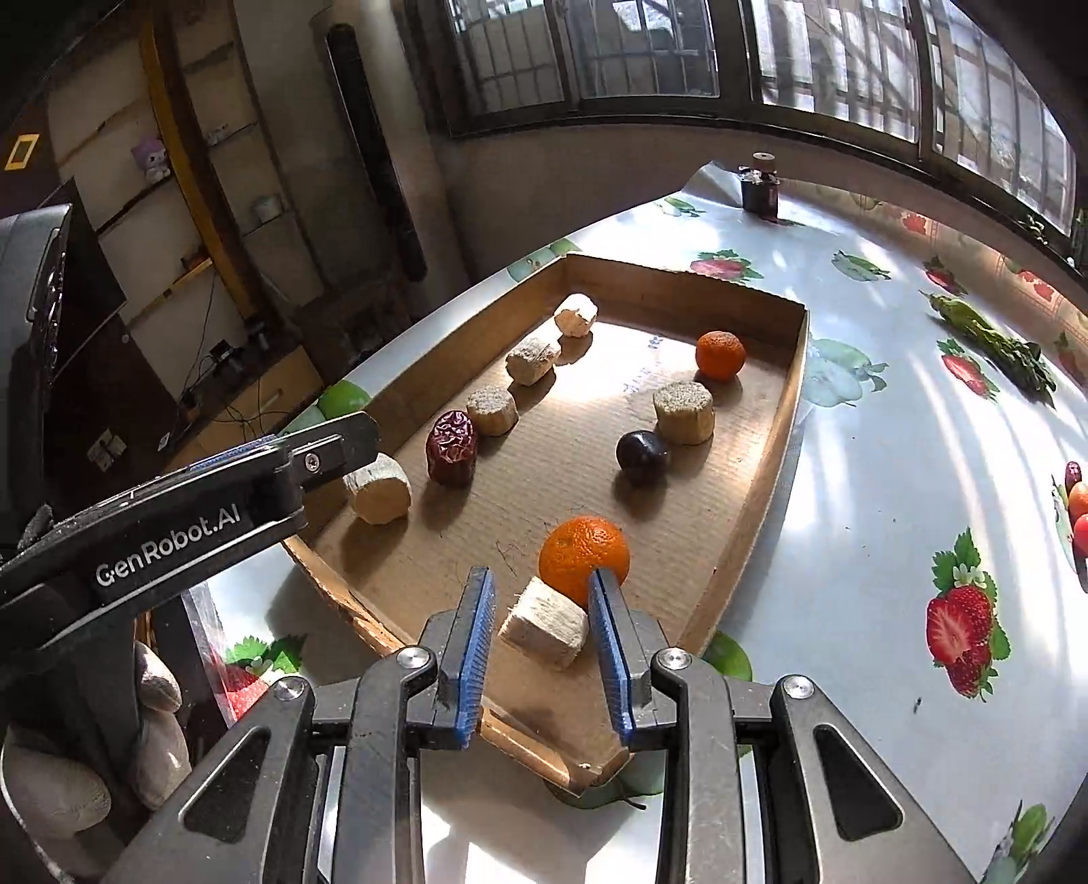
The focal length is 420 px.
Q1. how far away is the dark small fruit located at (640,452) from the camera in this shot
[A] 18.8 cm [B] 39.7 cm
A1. A

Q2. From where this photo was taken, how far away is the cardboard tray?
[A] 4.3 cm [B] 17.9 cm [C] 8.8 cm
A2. B

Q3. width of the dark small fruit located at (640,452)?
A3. 2.3 cm

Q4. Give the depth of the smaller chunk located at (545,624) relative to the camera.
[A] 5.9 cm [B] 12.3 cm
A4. B

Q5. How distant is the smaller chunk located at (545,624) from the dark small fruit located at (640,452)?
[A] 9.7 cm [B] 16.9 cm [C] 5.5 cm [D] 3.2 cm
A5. A

